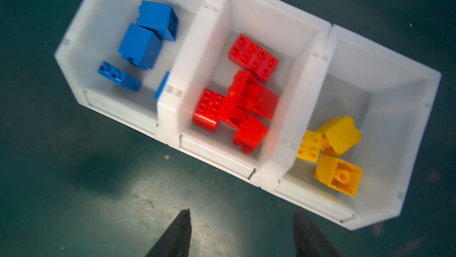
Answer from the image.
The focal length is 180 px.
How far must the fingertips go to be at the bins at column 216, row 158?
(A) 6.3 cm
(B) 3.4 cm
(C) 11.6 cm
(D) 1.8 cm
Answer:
C
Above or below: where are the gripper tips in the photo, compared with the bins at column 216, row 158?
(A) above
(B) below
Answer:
B
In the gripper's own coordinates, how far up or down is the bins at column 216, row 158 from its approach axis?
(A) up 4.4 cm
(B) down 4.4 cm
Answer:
B
